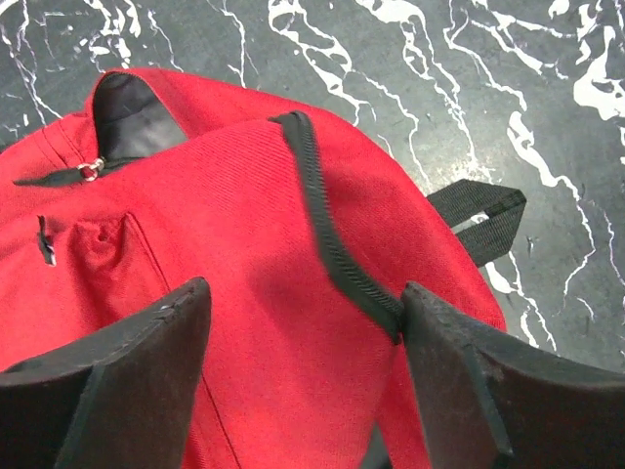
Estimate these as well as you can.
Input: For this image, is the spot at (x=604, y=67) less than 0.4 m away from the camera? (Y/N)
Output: Y
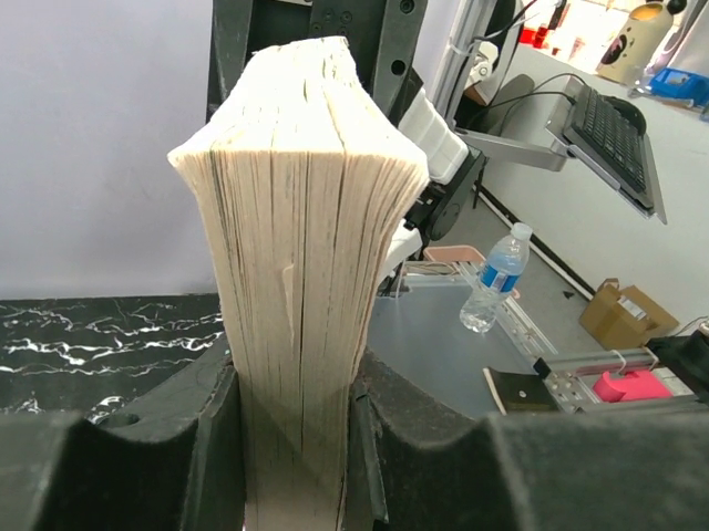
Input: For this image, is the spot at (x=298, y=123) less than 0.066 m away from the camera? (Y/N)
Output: N
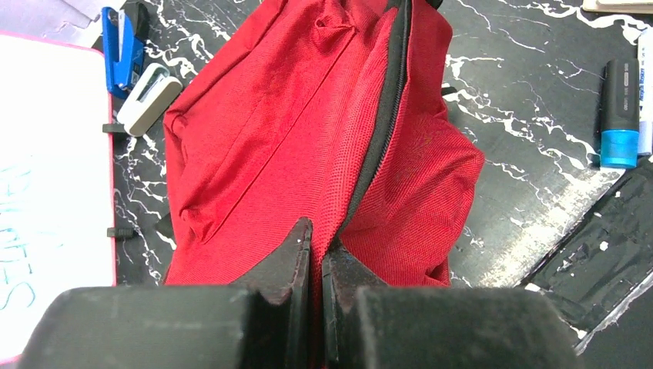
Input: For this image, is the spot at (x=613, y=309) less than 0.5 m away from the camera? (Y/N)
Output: Y
